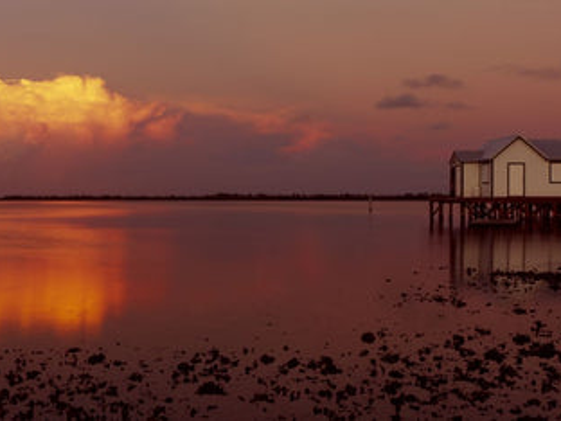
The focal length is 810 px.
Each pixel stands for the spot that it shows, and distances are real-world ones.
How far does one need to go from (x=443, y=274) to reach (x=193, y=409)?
747 inches

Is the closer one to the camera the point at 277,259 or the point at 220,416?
the point at 220,416

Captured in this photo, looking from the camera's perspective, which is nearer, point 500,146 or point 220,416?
point 220,416

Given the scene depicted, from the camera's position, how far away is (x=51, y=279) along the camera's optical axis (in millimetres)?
27558

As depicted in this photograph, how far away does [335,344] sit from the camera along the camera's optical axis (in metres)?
15.0

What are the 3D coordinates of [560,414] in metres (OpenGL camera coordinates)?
(3.41, -2.51, -10.33)

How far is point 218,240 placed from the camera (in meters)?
51.6

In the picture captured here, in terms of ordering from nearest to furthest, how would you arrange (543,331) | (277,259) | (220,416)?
(220,416)
(543,331)
(277,259)

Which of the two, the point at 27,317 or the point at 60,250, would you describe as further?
the point at 60,250

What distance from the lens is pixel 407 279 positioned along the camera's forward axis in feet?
88.3

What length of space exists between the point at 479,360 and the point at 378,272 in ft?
55.4

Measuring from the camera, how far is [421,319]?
17828 millimetres

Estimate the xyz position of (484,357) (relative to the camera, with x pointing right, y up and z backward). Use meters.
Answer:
(3.26, -2.35, -13.40)

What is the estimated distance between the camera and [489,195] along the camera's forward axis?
184ft

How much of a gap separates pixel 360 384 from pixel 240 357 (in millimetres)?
2716

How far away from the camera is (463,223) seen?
60.3 metres

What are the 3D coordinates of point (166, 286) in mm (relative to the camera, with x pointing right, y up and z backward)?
(-3579, -2394, -25253)

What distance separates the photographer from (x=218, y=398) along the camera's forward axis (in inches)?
430

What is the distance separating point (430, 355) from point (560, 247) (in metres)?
28.7

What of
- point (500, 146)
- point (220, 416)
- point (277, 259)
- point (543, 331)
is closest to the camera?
point (220, 416)

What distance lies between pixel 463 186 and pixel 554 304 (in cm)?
3920

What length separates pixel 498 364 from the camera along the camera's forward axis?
1289 centimetres

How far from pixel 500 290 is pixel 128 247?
2705 cm
